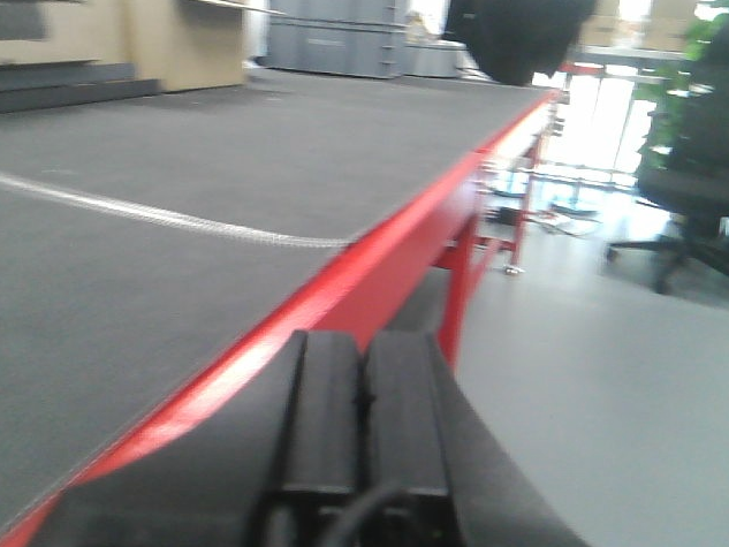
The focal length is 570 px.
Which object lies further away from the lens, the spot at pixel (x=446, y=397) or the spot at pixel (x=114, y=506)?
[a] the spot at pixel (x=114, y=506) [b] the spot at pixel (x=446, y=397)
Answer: b
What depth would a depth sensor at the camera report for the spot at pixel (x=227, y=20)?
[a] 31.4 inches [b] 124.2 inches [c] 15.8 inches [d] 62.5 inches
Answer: d
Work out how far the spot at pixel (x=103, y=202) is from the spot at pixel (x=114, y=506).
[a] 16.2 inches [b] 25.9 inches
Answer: b
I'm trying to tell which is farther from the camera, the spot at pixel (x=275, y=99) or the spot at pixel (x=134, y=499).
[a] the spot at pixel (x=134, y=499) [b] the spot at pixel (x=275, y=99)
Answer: b
